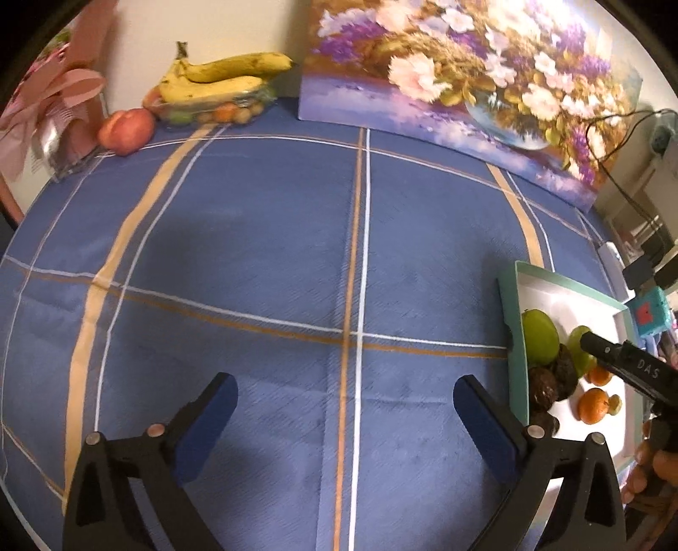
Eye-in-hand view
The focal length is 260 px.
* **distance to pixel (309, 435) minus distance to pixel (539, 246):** -4 inches
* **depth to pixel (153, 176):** 9 inches
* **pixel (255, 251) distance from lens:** 8 inches
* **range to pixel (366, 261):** 8 inches
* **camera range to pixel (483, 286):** 8 inches
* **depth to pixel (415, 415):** 6 inches
